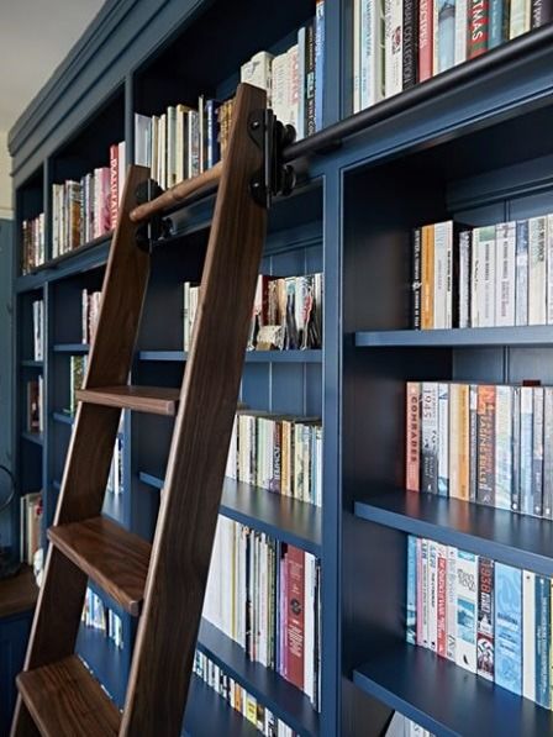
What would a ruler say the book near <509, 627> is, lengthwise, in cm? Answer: ~20.1 centimetres
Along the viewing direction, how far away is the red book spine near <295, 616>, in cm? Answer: ~155.6 centimetres
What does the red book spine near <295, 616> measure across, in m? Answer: ~0.033 metres
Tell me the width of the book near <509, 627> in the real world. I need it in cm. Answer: ~4.1 centimetres
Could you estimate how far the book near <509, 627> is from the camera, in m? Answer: ~1.295 metres
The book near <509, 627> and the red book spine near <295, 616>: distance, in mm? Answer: ~426 millimetres
